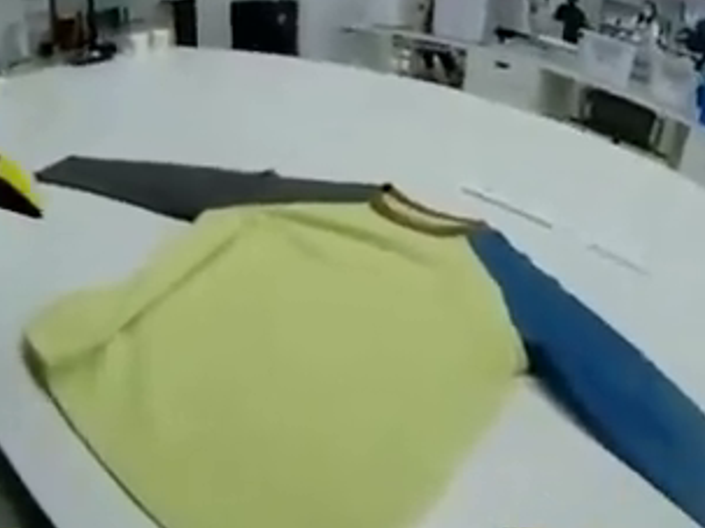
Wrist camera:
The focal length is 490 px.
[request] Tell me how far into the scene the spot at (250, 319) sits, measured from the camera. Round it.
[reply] 14 inches
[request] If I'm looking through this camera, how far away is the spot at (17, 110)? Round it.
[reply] 37 inches
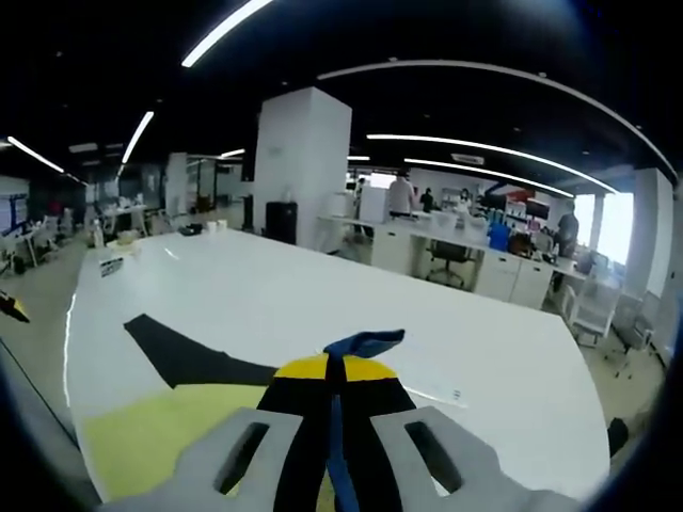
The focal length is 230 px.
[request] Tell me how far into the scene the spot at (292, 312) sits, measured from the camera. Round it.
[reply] 24 inches
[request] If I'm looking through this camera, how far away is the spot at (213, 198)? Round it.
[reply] 228 inches
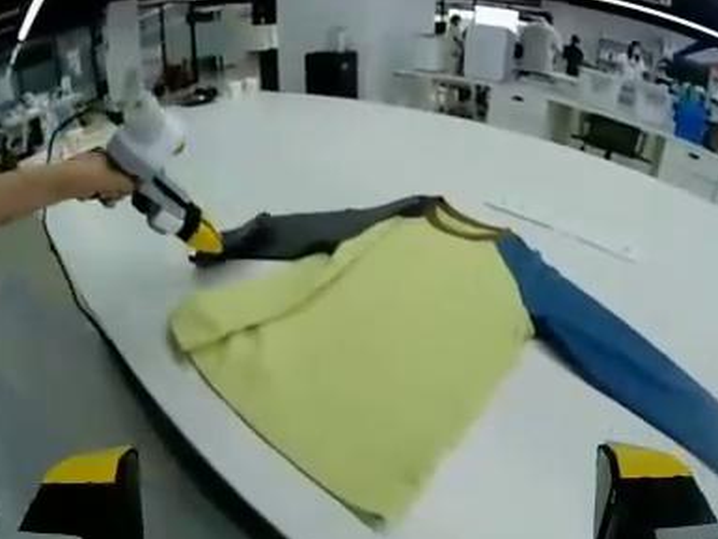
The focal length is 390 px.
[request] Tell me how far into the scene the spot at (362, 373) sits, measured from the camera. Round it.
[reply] 13 inches
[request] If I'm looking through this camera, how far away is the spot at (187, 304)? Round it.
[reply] 15 inches
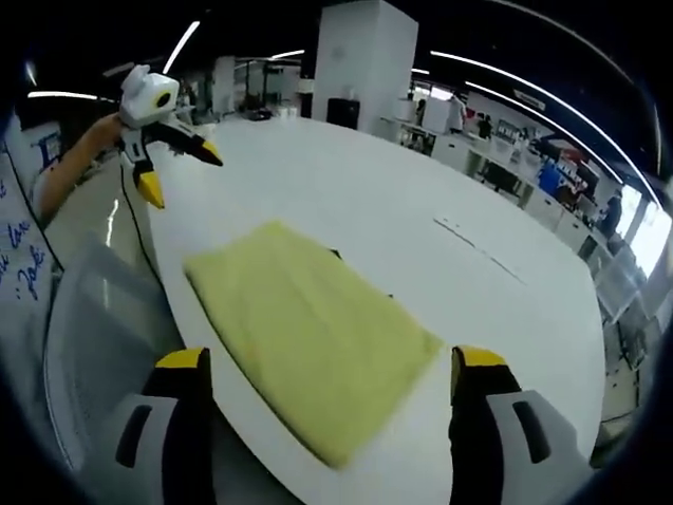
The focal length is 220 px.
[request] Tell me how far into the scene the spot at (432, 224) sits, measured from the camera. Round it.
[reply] 20 inches
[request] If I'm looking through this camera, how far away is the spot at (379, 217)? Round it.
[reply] 20 inches
